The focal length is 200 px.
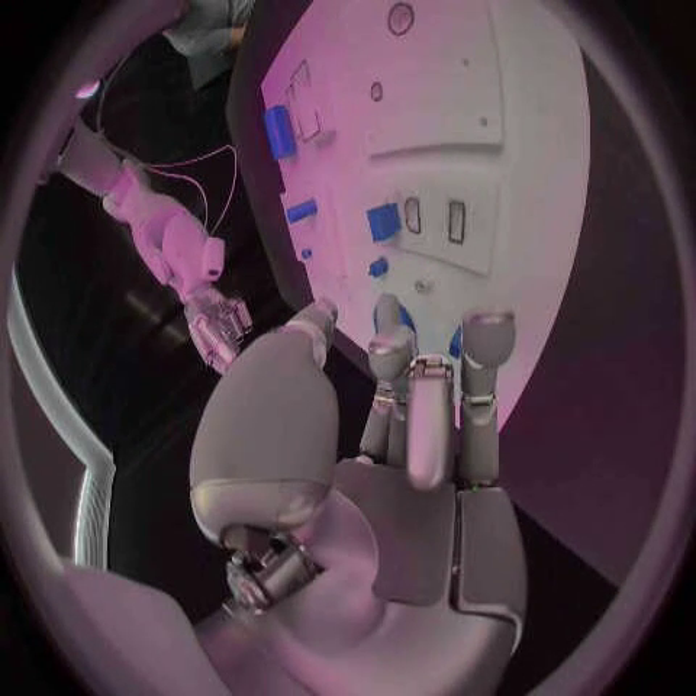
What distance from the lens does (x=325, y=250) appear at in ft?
0.883

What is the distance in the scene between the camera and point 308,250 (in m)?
0.297

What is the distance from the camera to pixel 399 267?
7.24 inches

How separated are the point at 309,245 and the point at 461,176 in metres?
0.254

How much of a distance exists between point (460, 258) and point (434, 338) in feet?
0.265

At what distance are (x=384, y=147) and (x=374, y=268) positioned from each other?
95 mm

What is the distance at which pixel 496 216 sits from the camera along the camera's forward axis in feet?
0.296

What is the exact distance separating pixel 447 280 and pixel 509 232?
61 millimetres

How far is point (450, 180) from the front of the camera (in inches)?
3.93

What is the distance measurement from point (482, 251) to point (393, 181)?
0.082m

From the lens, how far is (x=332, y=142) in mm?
161

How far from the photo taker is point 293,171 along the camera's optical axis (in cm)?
23.9

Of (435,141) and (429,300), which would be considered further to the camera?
(429,300)

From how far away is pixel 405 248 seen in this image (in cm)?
15.9

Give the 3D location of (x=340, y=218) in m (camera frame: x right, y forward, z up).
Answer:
(-0.013, 0.214, 0.123)

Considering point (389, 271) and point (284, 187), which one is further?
point (284, 187)

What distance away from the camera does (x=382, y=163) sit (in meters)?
0.135

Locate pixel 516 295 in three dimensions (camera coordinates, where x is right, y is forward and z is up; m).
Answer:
(0.111, 0.102, 0.028)

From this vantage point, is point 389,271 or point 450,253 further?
point 389,271

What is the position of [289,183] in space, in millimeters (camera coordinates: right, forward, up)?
(-99, 261, 209)

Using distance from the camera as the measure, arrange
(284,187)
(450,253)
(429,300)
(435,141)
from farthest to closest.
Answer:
1. (284,187)
2. (429,300)
3. (450,253)
4. (435,141)

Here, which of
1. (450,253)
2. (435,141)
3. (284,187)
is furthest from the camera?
(284,187)

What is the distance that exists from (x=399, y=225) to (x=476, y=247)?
66 mm
